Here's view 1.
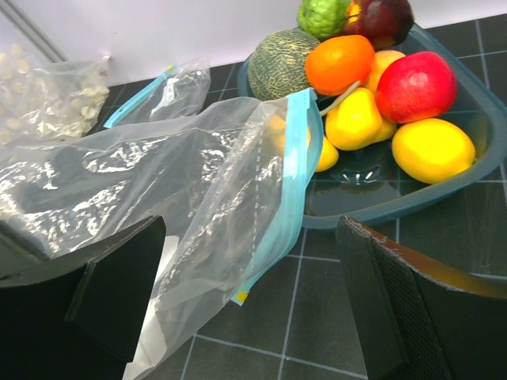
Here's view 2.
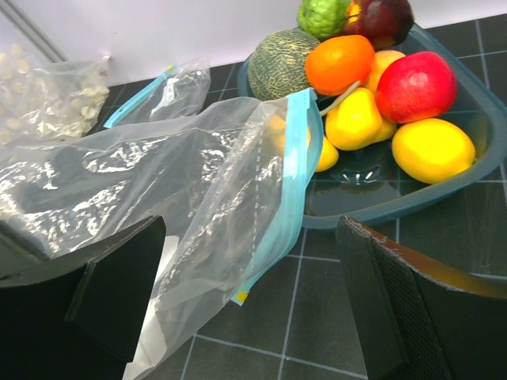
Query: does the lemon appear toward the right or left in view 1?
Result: Right
